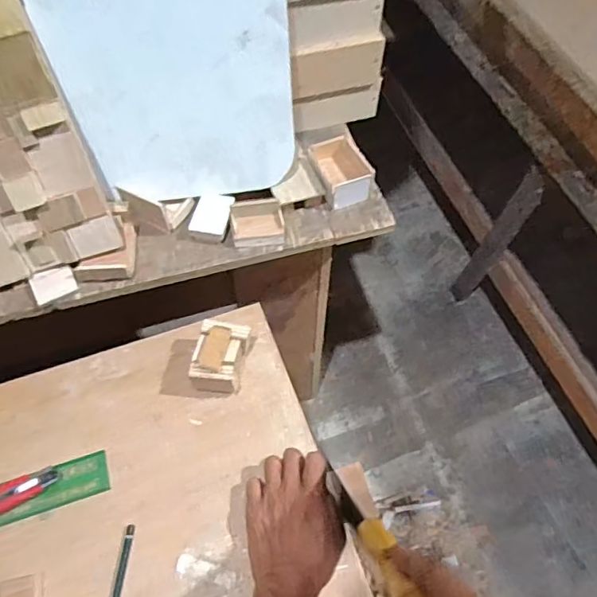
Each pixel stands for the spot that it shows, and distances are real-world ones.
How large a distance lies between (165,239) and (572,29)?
97.6 cm

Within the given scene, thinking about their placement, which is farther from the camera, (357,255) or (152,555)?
(357,255)

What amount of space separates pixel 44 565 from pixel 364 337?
113.4 centimetres

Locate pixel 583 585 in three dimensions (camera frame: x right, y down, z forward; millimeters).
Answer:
(676, 680, 1214)

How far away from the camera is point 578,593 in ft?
3.939

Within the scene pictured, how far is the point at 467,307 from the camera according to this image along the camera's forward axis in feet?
5.201

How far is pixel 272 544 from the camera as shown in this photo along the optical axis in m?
0.503

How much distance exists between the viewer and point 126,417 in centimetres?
60.0

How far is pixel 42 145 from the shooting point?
23.17 inches

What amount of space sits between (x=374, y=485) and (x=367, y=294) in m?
0.584

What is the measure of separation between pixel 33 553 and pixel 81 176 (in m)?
0.418

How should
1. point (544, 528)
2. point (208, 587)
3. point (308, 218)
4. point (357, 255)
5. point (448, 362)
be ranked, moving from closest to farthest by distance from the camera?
point (208, 587) → point (308, 218) → point (544, 528) → point (448, 362) → point (357, 255)

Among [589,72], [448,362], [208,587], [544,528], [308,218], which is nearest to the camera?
[208,587]

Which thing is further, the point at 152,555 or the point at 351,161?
the point at 351,161

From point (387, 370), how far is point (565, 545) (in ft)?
1.983

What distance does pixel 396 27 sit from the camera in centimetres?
183.9

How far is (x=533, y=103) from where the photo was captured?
44.07 inches

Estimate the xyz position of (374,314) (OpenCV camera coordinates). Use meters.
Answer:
(0.235, 0.048, 1.581)

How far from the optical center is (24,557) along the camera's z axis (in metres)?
0.519

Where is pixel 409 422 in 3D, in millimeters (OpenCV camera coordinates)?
(305, 340, 1408)

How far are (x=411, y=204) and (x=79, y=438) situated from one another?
1.493 m

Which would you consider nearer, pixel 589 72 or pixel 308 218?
pixel 308 218

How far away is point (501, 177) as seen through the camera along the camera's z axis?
176.2cm
